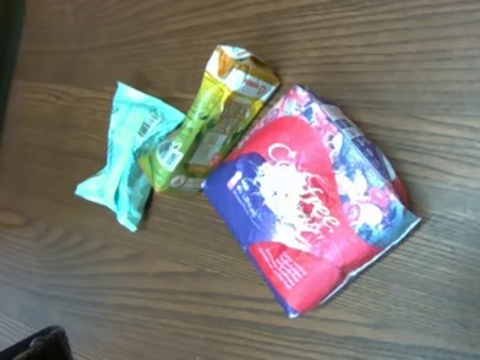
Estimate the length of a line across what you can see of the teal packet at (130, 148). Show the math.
Real span ≈ 11.6 cm
Opposite edges: (106, 206), (152, 97)
Apparent span = √((152 - 106)² + (206 - 97)²) = 118 px
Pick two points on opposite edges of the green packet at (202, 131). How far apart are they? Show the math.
Real span ≈ 13.8 cm
Opposite edges: (161, 191), (254, 57)
Apparent span = √((254 - 161)² + (191 - 57)²) = 163 px
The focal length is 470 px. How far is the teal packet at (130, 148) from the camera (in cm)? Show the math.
Depth = focal length × real span / apparent span = 470 × 11.6 / 118 = 46.2 cm
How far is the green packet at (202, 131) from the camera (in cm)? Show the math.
Depth = focal length × real span / apparent span = 470 × 13.8 / 163 = 39.8 cm
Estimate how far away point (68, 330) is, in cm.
51.5
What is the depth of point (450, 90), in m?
0.353
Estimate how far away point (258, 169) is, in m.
0.349
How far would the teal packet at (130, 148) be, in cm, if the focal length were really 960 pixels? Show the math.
Depth = focal length × real span / apparent span = 960 × 11.6 / 118 = 94.4 cm
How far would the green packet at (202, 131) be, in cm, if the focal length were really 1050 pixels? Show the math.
Depth = focal length × real span / apparent span = 1050 × 13.8 / 163 = 88.9 cm
